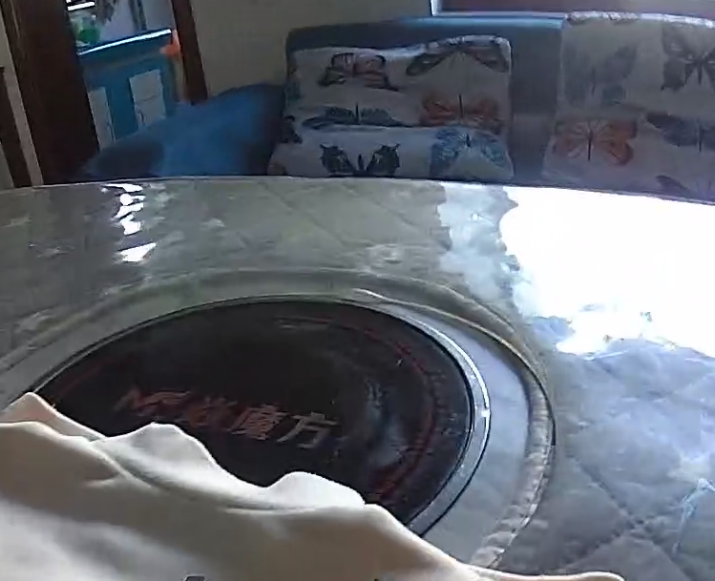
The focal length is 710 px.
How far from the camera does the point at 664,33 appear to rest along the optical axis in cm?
154.5

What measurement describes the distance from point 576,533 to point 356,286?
224 mm

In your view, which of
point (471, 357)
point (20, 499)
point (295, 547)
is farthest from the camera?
point (471, 357)

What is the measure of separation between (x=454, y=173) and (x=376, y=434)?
4.713 feet

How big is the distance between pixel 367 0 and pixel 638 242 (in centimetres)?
176.2

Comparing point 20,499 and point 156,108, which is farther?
point 156,108

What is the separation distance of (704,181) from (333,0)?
1.166 meters

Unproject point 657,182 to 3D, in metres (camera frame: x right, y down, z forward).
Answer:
(0.711, -0.278, 1.576)

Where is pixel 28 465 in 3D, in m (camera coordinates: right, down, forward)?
(-0.132, 0.067, 0.256)

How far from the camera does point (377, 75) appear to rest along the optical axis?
5.976 ft

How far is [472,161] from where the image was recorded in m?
1.688

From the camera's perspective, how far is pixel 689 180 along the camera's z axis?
154.4 centimetres

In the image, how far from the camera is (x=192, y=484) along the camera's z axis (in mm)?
233

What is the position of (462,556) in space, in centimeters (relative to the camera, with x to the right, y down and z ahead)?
(3.5, 8.5, 21.7)

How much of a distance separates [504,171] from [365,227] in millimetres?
1247

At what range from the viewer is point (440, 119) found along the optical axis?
1778 millimetres

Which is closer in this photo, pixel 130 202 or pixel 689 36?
pixel 130 202

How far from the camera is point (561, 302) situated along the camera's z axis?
0.376 meters

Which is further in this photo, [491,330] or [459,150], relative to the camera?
[459,150]

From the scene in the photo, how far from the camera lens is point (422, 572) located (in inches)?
7.09

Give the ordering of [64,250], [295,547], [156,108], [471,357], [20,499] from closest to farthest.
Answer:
1. [295,547]
2. [20,499]
3. [471,357]
4. [64,250]
5. [156,108]

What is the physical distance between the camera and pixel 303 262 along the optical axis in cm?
45.5

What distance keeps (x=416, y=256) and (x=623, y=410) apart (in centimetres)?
19.4
